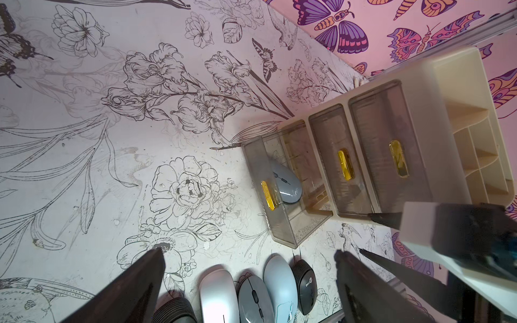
How far is it, along the gripper's heading, from the fingertips to the yellow handle at [264, 184] (cm)? 20.3
Is the gold handle at [343, 155] on the gripper's right or left side? right
How far does the hand need to go straight ahead to be even with the gold handle at [343, 155] (cm)? 19.3
Which side would I find the yellow handle at [264, 184] on relative to my fingers, left or right? right
